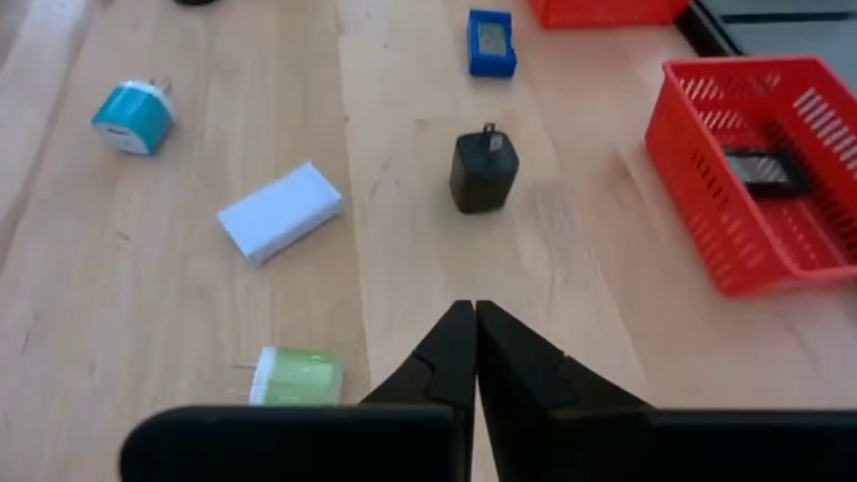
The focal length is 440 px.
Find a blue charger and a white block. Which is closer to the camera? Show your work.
Blue charger: at (492, 55), depth ≈ 32.4 cm
White block: at (275, 216), depth ≈ 24.1 cm
Depths: 24.1 < 32.4
Closer to the camera: white block
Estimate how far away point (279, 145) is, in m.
0.29
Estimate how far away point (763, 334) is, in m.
0.24
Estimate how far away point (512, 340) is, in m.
0.08
